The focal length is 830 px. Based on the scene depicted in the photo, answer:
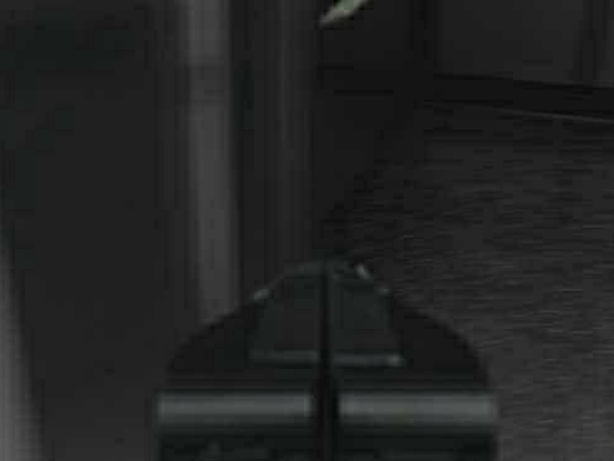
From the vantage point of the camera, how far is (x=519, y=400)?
1344mm

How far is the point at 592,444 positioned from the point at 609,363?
0.640ft

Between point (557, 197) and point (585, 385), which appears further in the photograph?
point (557, 197)

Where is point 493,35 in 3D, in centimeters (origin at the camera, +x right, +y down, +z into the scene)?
(50.1, -52.4, 221.7)

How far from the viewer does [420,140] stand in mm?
2109

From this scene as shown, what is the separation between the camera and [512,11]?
7.169 ft

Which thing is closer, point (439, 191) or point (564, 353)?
point (564, 353)

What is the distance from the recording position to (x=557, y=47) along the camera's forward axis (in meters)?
2.212

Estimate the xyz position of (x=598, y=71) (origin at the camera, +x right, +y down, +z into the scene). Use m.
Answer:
(0.785, -0.429, 2.213)

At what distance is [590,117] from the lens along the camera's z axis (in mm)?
2210

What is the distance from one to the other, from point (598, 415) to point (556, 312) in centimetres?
24.7

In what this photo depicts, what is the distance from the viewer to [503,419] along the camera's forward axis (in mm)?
1309

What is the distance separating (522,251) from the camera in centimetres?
168.3

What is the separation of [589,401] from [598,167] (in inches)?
31.87

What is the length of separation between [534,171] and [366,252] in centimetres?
54.9

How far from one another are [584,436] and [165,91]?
999 millimetres

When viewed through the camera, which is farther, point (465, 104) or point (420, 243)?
point (465, 104)

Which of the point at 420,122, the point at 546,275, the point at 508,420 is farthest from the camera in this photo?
the point at 420,122

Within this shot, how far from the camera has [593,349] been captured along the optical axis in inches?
56.50

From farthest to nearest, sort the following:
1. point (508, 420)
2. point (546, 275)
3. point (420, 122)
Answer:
point (420, 122) → point (546, 275) → point (508, 420)

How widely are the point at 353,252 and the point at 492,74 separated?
0.876 meters

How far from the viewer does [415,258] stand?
1.659m

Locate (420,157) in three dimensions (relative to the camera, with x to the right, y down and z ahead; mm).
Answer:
(278, -179, 2025)
